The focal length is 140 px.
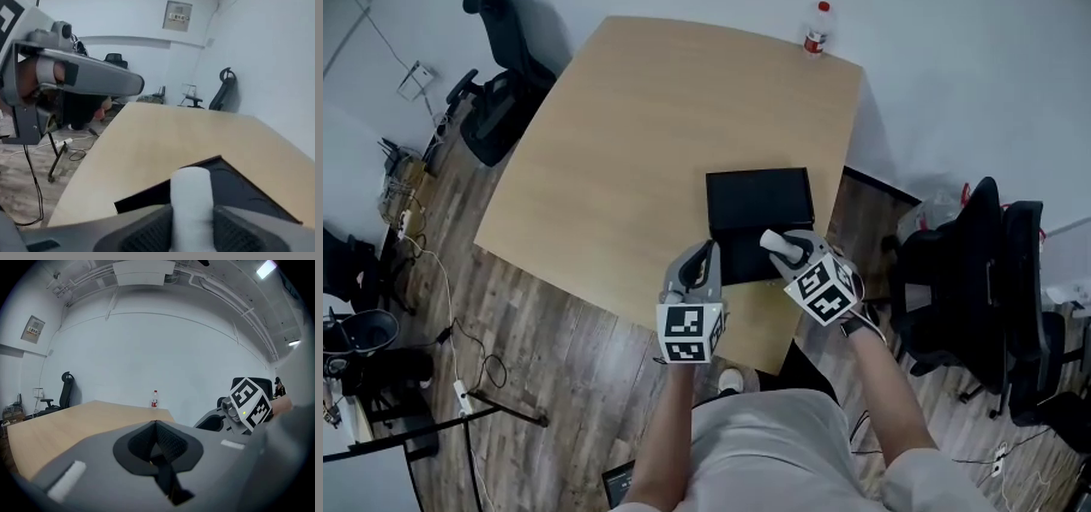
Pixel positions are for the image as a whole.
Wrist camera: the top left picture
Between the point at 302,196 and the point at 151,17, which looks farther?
the point at 151,17

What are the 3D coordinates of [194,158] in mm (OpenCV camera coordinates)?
(120, 111, 434)

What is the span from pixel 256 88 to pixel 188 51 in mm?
1848

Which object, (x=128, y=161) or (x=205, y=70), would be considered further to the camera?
(x=205, y=70)

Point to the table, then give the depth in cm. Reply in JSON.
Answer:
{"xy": [161, 133], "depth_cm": 58.2}

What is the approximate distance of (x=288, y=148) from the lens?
19.40 inches

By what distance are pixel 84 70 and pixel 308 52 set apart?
1.034 m

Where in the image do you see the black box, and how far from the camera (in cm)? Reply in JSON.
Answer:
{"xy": [258, 193], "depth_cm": 20.6}

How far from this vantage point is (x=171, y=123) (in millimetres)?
683

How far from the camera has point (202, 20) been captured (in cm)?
210.1

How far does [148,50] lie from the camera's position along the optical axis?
8.208 feet

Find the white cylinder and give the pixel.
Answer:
(194,210)

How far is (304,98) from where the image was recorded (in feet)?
1.559

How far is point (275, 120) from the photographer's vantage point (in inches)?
28.08

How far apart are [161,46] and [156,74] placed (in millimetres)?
545

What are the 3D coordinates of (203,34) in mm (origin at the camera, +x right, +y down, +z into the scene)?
(774, -1744, 2207)

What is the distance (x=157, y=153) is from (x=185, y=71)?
2483mm

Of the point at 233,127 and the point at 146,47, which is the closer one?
the point at 233,127

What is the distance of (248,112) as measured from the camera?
1046mm

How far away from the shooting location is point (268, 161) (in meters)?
0.410
